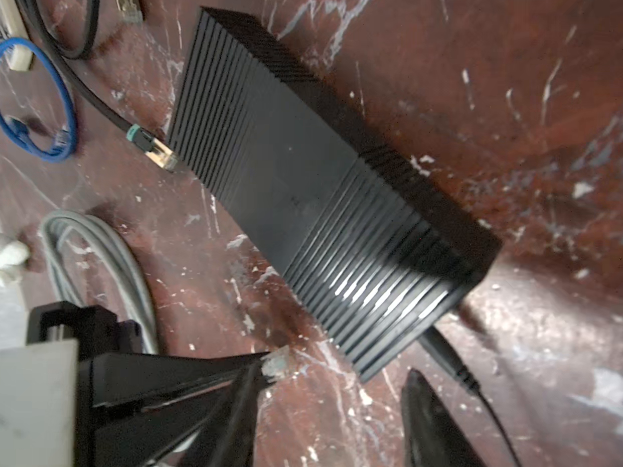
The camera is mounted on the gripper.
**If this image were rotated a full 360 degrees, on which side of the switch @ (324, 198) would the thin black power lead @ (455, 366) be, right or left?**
right

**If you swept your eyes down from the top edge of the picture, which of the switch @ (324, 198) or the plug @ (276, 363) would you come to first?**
the switch

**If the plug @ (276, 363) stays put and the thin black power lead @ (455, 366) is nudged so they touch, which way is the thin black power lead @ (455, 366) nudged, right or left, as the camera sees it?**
left

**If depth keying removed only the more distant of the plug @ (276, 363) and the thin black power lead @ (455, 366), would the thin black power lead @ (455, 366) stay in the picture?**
yes

